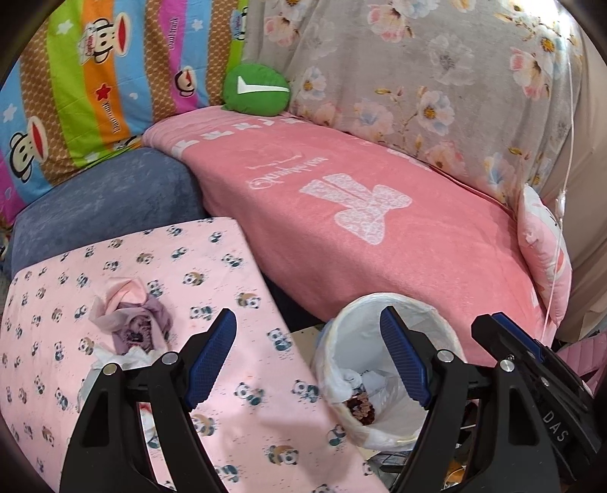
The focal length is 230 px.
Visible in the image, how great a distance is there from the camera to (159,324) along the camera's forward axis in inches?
9.96

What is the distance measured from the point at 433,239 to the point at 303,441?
1.534 ft

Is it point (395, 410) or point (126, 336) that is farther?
point (395, 410)

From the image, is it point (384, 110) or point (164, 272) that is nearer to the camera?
point (164, 272)

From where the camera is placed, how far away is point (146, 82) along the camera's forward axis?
560 mm

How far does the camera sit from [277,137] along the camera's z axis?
0.756 m

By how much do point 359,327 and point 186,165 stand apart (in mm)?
680

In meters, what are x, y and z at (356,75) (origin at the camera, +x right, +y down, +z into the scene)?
(0.198, -0.723, 0.764)

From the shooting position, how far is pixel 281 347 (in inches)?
11.61

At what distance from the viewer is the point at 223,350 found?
0.096 metres

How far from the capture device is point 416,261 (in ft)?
1.354

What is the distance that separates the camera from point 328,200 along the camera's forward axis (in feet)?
1.641

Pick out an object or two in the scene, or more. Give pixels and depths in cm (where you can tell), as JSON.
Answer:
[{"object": "striped monkey-print cloth", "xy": [95, 76]}, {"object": "pink blanket", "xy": [379, 235], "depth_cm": 44.4}, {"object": "green round cushion", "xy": [256, 89], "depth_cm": 92.7}, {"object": "grey floral cloth", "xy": [436, 76], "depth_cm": 58.3}, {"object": "pink panda-print cloth", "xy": [235, 273], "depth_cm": 37.2}, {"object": "white-lined waste bin", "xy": [364, 315], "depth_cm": 39.1}]

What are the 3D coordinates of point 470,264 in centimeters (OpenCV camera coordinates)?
(36.2, 3.7, 43.4)

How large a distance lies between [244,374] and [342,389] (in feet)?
0.403

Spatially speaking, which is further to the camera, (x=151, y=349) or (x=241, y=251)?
(x=241, y=251)

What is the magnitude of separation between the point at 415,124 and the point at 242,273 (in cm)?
84.7

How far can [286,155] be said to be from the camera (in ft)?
2.140
